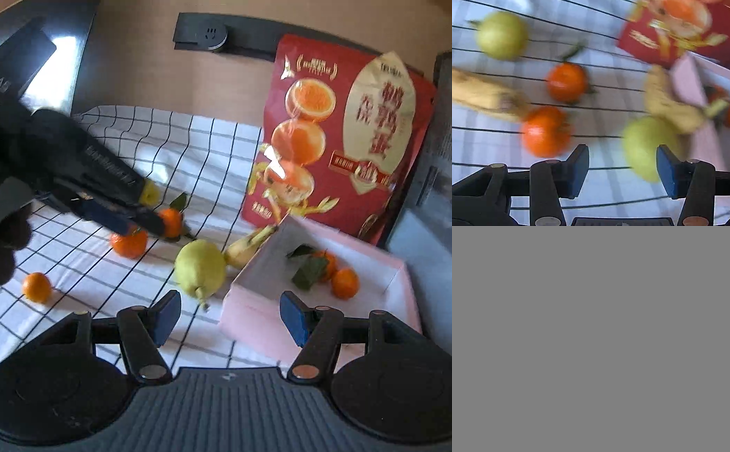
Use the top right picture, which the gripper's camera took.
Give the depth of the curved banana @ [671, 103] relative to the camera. 10.7 inches
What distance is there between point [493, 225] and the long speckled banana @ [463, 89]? 7.4 inches
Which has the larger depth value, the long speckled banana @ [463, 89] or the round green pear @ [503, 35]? the round green pear
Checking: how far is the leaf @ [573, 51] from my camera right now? 11.0 inches
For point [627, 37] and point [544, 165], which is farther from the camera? point [627, 37]
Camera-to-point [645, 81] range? 14.2 inches
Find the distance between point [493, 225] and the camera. 2.4 inches
